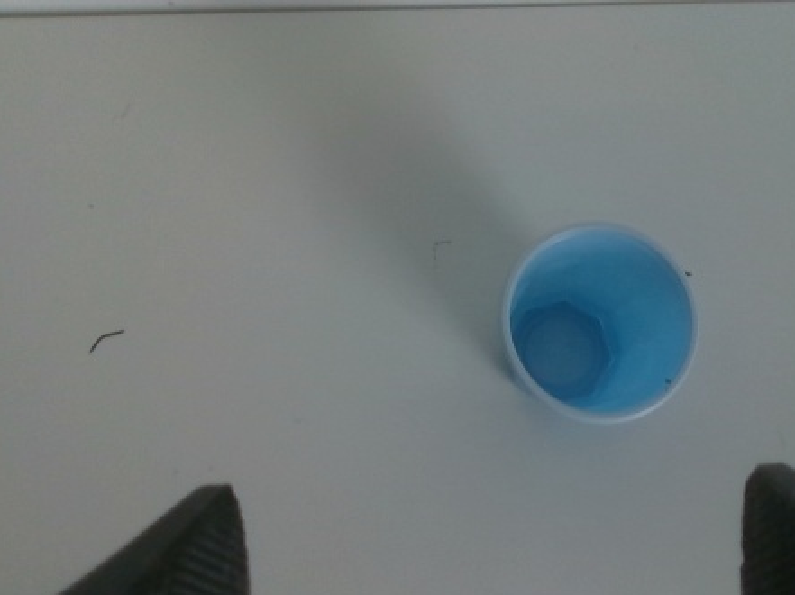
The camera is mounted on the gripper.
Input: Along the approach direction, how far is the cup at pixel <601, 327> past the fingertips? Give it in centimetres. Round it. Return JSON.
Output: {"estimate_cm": 23}
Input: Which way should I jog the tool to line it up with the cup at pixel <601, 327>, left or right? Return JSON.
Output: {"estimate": "right"}
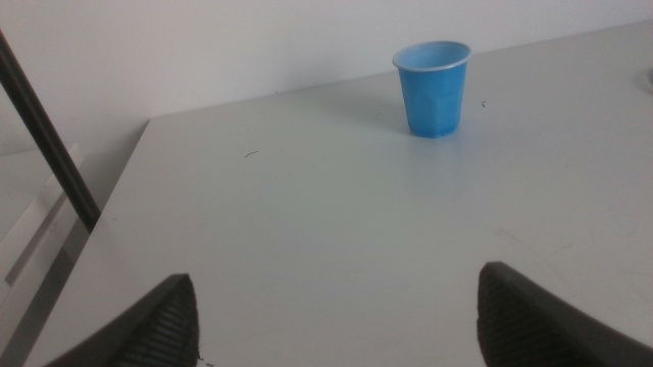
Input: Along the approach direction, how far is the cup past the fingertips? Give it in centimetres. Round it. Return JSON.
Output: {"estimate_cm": 33}
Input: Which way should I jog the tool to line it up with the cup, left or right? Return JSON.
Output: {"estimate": "right"}
